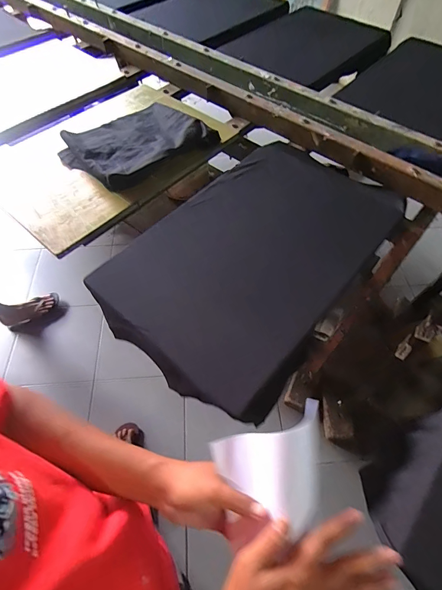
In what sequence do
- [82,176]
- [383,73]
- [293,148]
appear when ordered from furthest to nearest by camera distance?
[383,73] > [293,148] > [82,176]

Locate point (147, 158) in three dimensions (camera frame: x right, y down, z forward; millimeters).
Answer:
(-174, -322, 781)

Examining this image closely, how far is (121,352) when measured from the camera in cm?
151.8

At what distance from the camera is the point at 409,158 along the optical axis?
2.736 feet

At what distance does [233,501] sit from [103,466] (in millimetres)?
149

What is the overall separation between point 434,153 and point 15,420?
100.0 centimetres

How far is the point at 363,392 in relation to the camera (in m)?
1.19

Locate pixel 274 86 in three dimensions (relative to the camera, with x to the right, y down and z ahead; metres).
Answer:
(0.159, -0.620, 0.980)

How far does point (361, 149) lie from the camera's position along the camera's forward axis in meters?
0.82

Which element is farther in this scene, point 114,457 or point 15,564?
point 114,457

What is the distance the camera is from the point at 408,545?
43.0 centimetres

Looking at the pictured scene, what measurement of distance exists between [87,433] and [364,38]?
1.71m

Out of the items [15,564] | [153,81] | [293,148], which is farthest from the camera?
[153,81]

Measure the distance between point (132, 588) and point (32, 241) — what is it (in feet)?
6.03

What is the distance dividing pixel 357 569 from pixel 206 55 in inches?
51.65

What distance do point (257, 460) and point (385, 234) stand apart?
60.6 centimetres

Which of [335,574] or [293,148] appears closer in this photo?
[335,574]

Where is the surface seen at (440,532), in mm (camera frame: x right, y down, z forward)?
(293, 317, 440)

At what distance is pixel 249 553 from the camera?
0.32 m

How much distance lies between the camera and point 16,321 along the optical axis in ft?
5.03

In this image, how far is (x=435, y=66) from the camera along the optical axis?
3.236 feet

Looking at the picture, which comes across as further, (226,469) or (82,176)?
(82,176)

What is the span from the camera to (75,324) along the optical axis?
1601 mm
